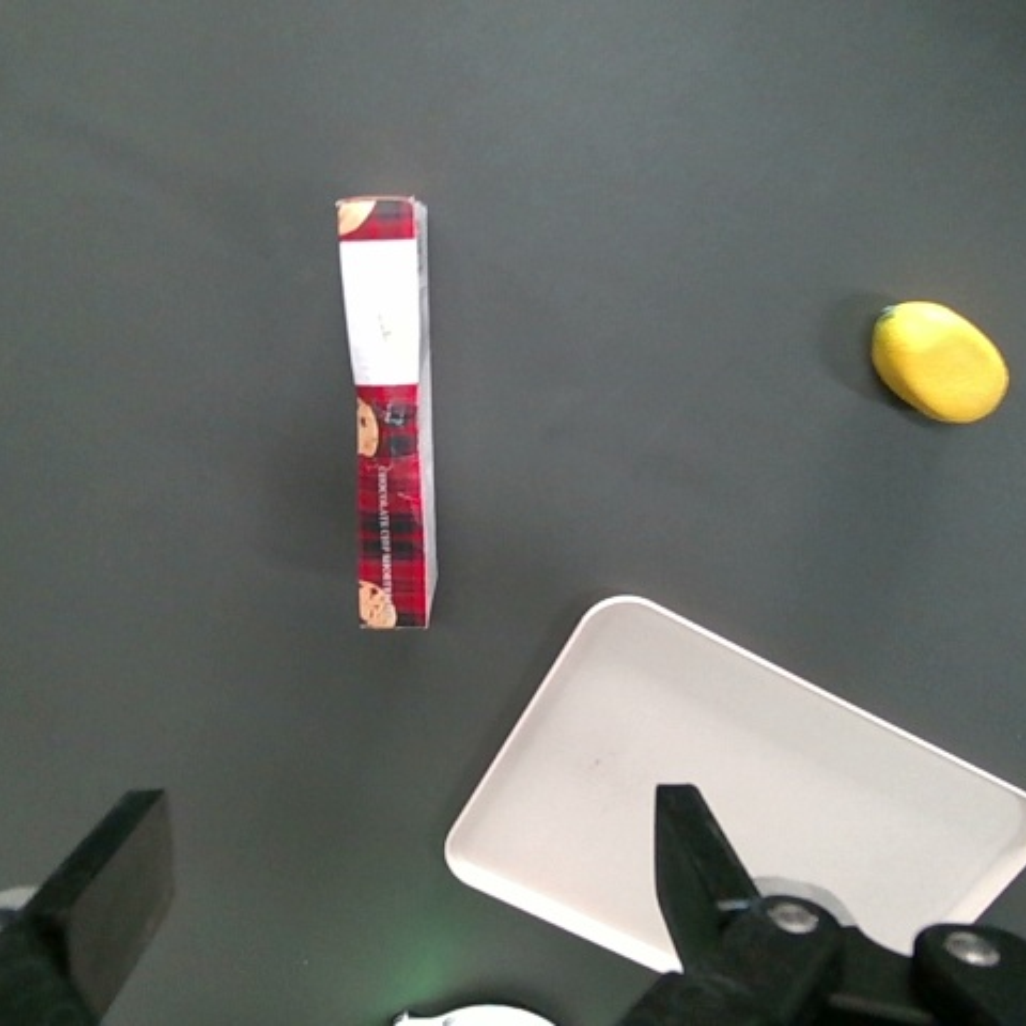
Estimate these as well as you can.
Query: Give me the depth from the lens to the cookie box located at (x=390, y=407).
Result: ~0.446 m
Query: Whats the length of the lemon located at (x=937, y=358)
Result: ~0.086 m
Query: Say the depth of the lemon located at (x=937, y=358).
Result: ~0.463 m
